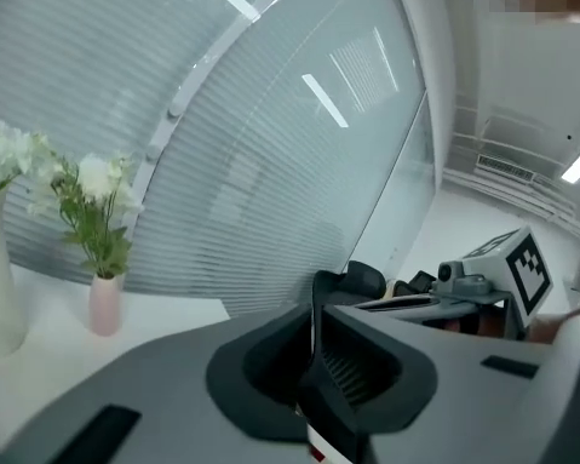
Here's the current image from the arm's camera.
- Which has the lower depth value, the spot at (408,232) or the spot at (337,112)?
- The spot at (337,112).
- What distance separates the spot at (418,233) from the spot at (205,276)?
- 3286 mm.
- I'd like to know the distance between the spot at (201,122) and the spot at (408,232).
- 2429 mm.
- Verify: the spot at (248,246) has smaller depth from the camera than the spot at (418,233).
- Yes.
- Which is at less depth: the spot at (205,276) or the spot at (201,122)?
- The spot at (201,122).
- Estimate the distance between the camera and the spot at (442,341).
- 55 mm.
